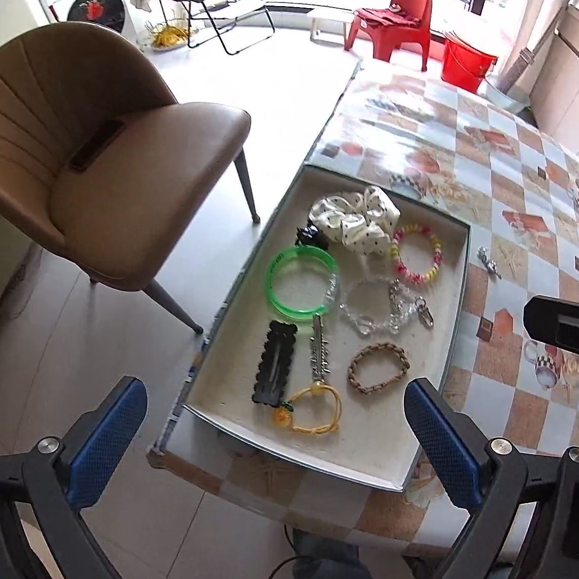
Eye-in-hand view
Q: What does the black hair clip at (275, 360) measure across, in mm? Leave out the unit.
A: 29
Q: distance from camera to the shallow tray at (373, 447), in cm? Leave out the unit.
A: 26.0
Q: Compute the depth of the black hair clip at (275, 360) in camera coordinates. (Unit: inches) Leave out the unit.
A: 11.5
